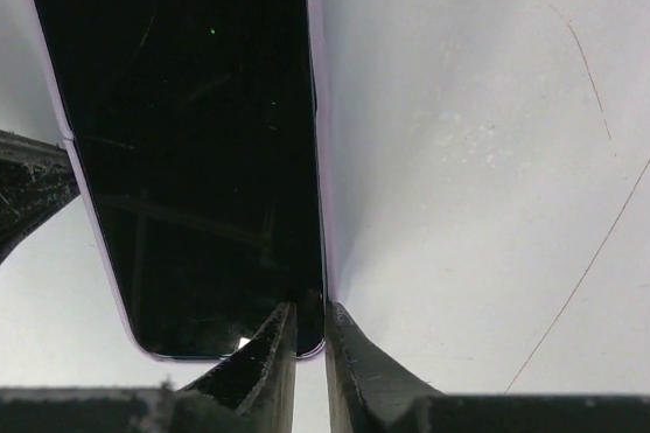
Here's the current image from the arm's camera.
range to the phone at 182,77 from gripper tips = 78 millimetres
